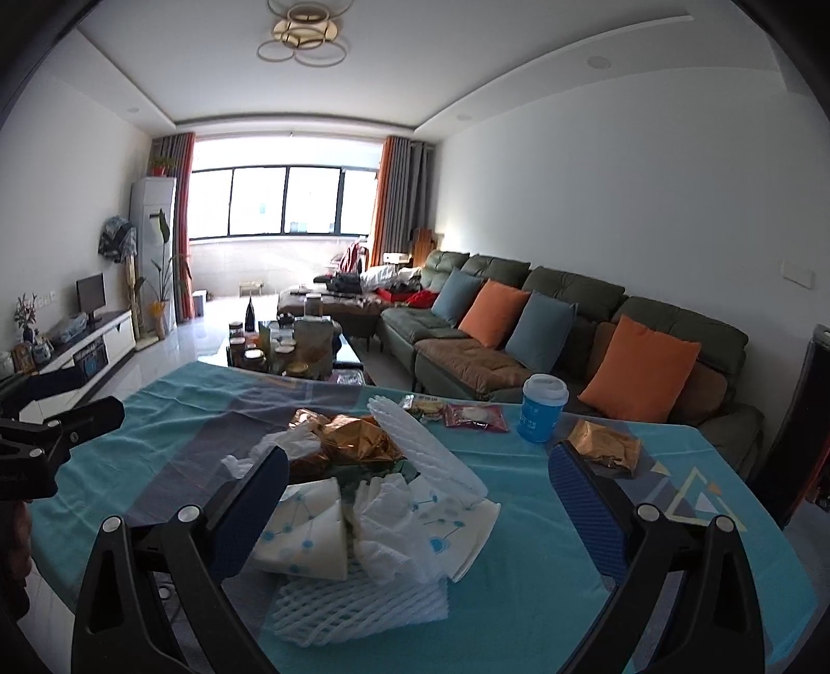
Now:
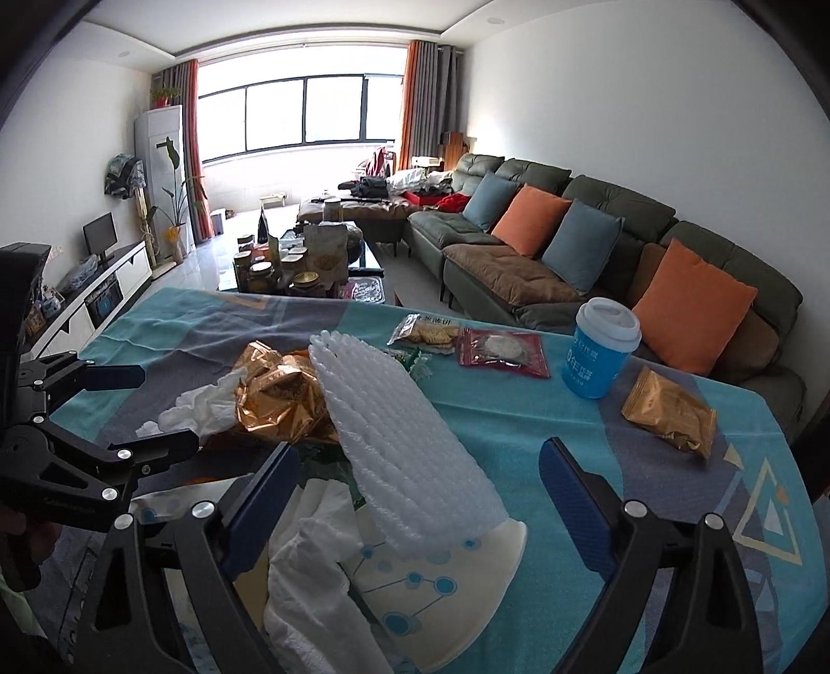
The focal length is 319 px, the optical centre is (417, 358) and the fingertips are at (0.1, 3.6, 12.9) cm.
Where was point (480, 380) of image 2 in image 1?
[459, 435]
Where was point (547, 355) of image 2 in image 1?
[506, 418]
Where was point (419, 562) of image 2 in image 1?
[442, 513]
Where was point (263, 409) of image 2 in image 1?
[338, 440]
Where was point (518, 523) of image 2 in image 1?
[495, 503]
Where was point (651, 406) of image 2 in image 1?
[584, 442]
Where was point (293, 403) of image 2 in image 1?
[357, 437]
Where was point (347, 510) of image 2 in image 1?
[404, 484]
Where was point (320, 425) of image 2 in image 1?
[374, 450]
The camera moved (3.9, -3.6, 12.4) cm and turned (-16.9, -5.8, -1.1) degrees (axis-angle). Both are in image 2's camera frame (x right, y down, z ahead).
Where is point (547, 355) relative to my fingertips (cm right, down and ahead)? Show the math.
In image 1: (506, 418)
Lens distortion: too large to triangulate
Estimated depth ≈ 28.7 cm
Right of the camera ≈ 12.3 cm
Down from the camera ≈ -0.3 cm
Offset = (right, down, depth) - fingertips = (12.3, -0.3, 28.7) - (0.1, 3.6, 12.9) = (12.2, -3.9, 15.8) cm
Is that point where the fingertips would close? no
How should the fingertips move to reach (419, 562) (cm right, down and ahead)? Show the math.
In image 1: (442, 513)
Lens distortion: noticeable, but triangulation still works here
Without the rotation = (442, 513) rotated by (16.9, 5.8, 1.1) degrees = (469, 410)
Parallax in y = 410 - 562 = -152 px
Pixels from centre = 410 - 358 = 52 px
Depth = (focal length × move down - pixels from centre × move ahead) / parallax = (319 × (-3.6) - 52 × 12.4) / (-152) = (-1148.4 - 644.8) / (-152) = -1793.2 / (-152) = 11.8 cm
Right of the camera ≈ 0.1 cm
Down from the camera ≈ 8.8 cm
Offset = (right, down, depth) - fingertips = (0.1, 8.8, 11.8) - (0.1, 3.6, 12.9) = (0.0, 5.2, -1.1) cm
Is that point where the fingertips would close? no
